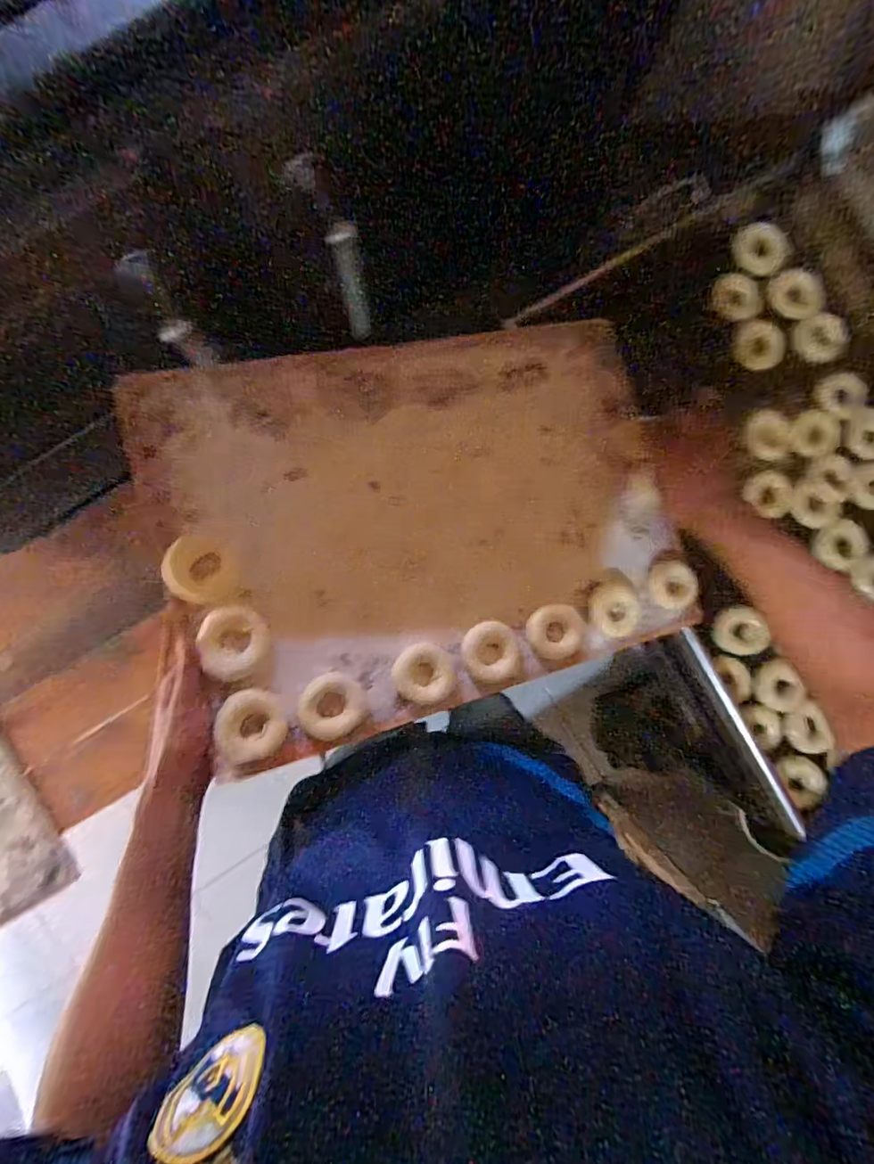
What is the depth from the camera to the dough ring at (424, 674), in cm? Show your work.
Edge pixels: (423, 641), (423, 707)
True size across the view ≈ 7.2 cm
Size in the image = 707 − 641 = 66 px
Focal length ≈ 510 px
Depth = focal length × true size ÷ size in the image = 510 × 7.2 ÷ 66 = 55.6 cm
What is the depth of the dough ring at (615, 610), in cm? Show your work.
Edge pixels: (615, 580), (615, 640)
True size across the view ≈ 7.3 cm
Size in the image = 640 − 580 = 60 px
Depth = focal length × true size ÷ size in the image = 510 × 7.3 ÷ 60 = 62.0 cm
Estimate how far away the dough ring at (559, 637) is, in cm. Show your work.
Edge pixels: (525, 633), (585, 633)
True size across the view ≈ 7.1 cm
Size in the image = 585 − 525 = 60 px
Depth = focal length × true size ÷ size in the image = 510 × 7.1 ÷ 60 = 60.4 cm
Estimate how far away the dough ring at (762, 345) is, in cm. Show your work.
Edge pixels: (732, 345), (786, 345)
True size across the view ≈ 7.9 cm
Size in the image = 786 − 732 = 54 px
Depth = focal length × true size ÷ size in the image = 510 × 7.9 ÷ 54 = 74.6 cm
